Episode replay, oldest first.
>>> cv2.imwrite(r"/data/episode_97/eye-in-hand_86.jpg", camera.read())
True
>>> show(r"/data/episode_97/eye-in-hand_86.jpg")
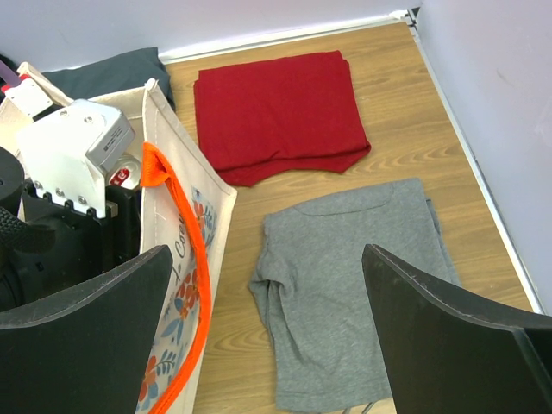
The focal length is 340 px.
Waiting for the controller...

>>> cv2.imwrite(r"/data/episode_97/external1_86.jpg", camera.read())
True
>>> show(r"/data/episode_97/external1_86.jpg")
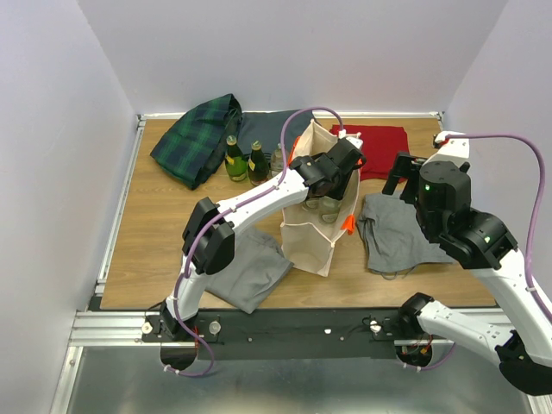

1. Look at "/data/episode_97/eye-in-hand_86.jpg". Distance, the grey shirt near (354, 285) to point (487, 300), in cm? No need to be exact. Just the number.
36
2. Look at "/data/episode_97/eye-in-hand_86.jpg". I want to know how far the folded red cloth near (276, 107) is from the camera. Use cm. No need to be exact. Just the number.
57
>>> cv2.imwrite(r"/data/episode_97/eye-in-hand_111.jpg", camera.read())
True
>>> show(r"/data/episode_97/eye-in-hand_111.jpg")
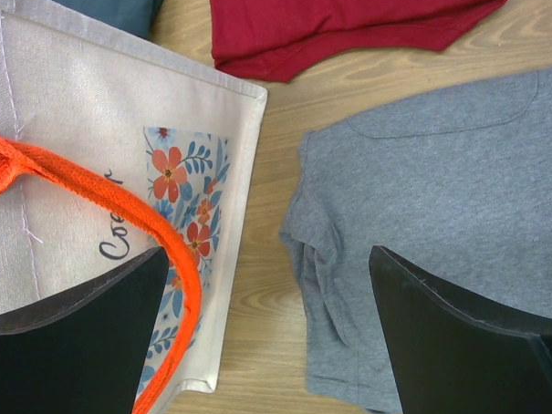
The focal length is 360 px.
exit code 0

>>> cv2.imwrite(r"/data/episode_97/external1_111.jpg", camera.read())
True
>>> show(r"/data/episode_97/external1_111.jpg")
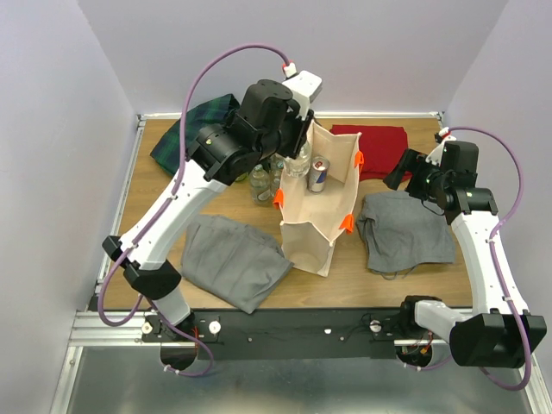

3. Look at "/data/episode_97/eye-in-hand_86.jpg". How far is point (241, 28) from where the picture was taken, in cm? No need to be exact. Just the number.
64
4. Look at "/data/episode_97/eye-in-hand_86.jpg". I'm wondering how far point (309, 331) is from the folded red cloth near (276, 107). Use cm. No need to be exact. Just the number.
36
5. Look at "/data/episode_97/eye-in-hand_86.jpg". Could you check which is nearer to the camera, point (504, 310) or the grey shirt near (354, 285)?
point (504, 310)
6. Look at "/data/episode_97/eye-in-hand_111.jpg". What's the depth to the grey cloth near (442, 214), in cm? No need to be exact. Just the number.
29
